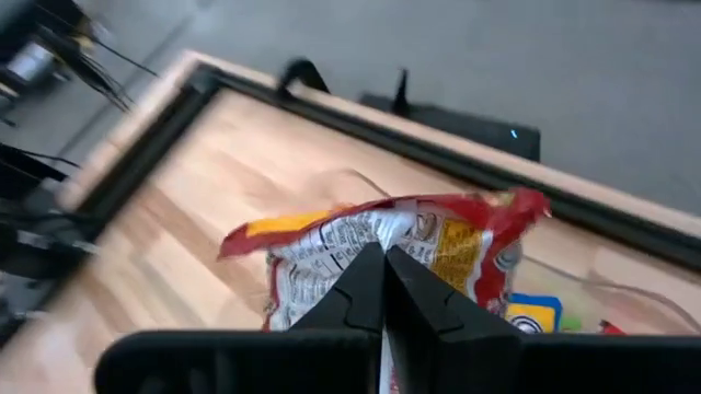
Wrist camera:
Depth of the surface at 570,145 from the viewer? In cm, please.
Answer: 111.2 centimetres
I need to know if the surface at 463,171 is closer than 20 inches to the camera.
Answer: yes
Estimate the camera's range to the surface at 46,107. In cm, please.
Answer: 281.5 centimetres
